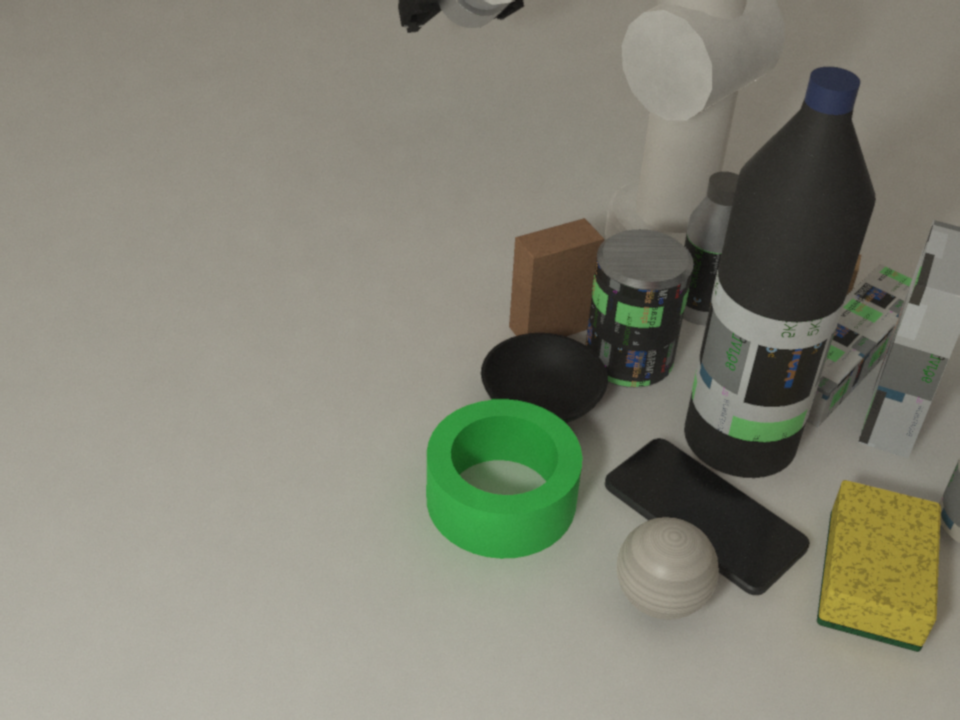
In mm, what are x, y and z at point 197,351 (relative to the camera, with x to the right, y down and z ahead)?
(-232, -7, 975)

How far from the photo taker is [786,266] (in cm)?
76.0

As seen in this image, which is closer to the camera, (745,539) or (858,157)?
(858,157)

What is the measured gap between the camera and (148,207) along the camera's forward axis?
1.120m

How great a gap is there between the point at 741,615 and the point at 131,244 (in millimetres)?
629

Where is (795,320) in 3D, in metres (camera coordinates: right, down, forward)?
(0.209, -0.026, 0.787)

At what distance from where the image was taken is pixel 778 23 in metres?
0.963

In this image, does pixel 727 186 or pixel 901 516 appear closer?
pixel 901 516

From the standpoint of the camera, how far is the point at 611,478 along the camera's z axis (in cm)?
87.7

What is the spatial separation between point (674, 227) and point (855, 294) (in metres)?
0.166

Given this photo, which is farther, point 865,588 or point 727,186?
point 727,186

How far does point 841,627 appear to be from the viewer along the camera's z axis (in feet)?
2.594

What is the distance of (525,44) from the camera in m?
1.382

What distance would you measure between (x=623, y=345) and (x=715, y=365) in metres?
0.100

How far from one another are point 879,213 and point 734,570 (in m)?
0.491

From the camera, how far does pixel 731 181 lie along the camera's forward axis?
95.2 centimetres

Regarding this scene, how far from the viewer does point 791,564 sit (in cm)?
82.7

